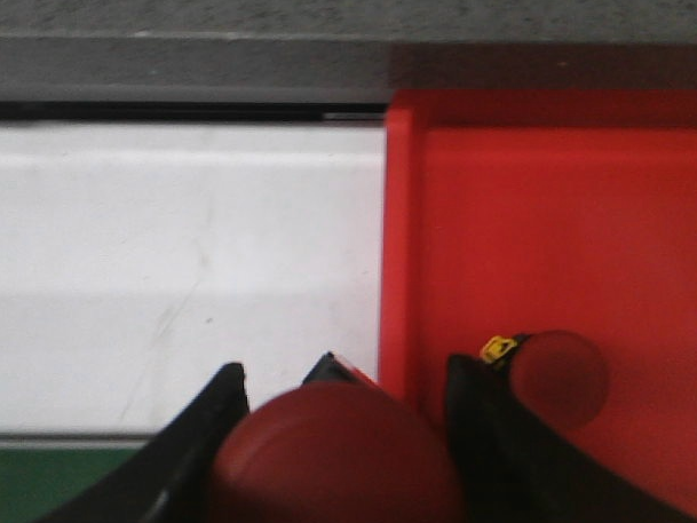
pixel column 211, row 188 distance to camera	32.8 centimetres
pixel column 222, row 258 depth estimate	31.7 centimetres
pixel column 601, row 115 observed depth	30.9 centimetres
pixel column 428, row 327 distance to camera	30.3 centimetres
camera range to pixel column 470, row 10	24.6 centimetres
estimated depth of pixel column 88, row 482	24.1 centimetres
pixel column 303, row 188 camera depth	32.7 centimetres
